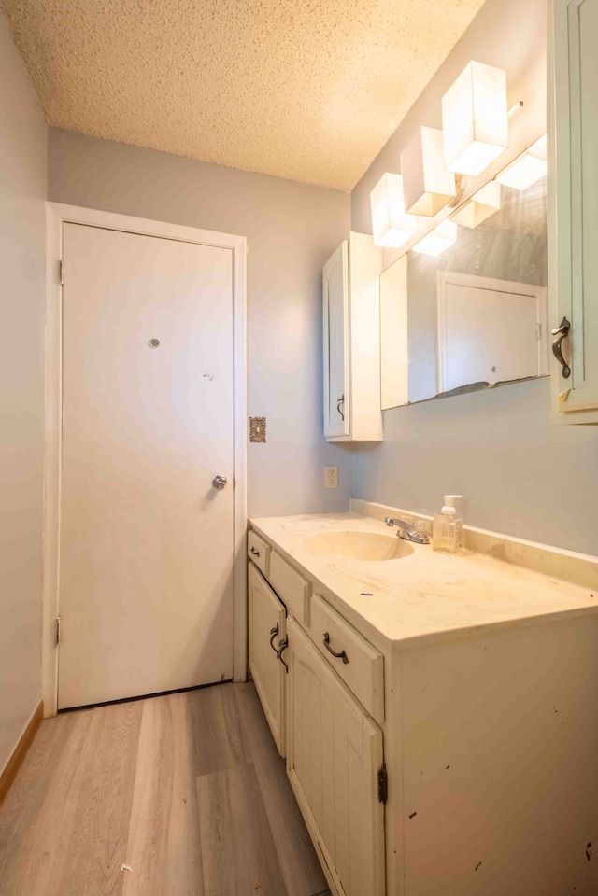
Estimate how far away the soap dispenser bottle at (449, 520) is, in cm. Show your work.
Opposite edges: (447, 494), (447, 552)
True size ~ 18.0 cm
Apparent size = 552 - 494 = 58 px
Focal length ~ 370 px
Distance = focal length * true size / apparent size = 370 * 18.0 / 58 = 114.8 cm
